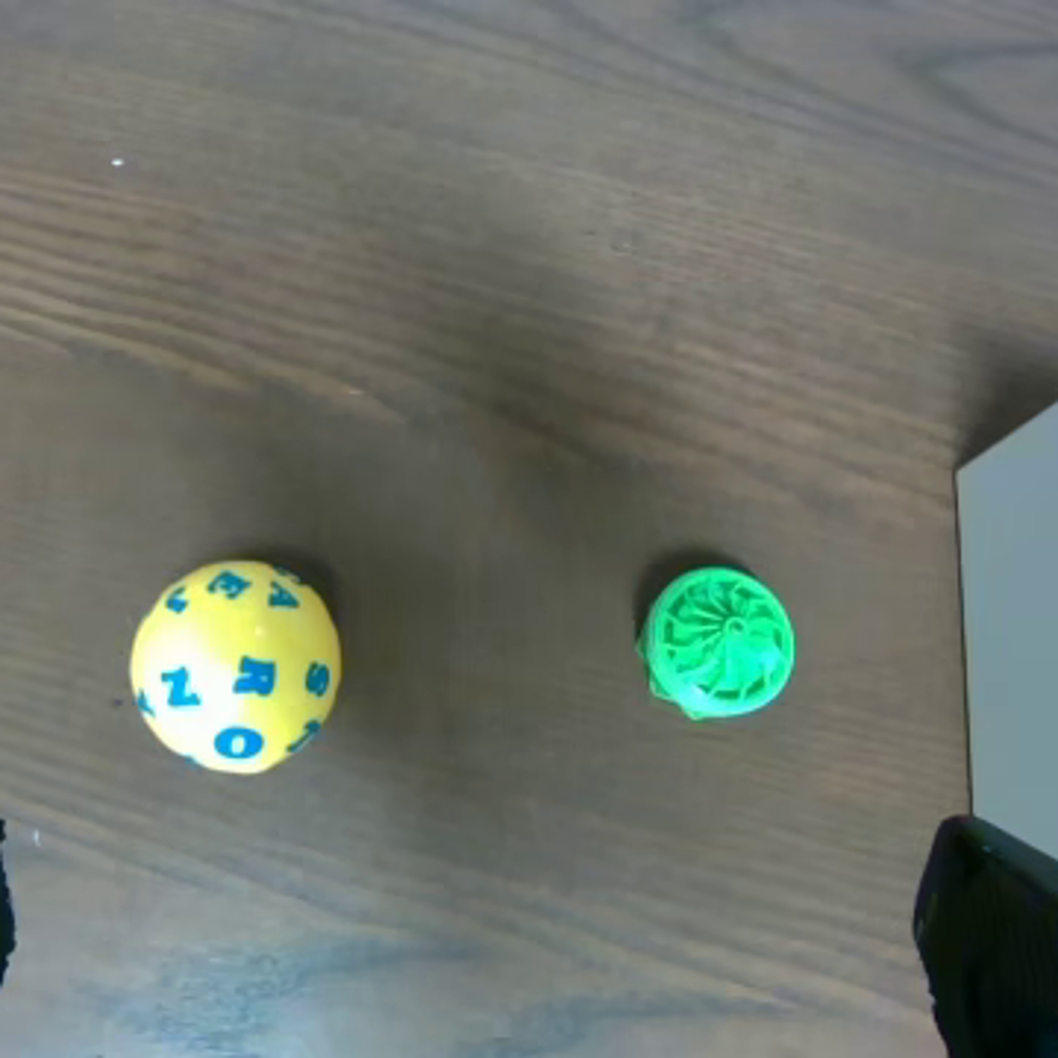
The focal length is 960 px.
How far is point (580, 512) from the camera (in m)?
0.371
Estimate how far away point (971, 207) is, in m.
0.437
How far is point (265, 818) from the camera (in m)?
0.324
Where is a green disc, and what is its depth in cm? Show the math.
Pixel: (715, 642)
Edges: (694, 570), (739, 713)
Apparent span = √((739 - 694)² + (713 - 570)²) = 150 px
True span ≈ 5.1 cm
Distance from the camera = focal length · true span / apparent span = 960 · 5.1 / 150 = 32.6 cm
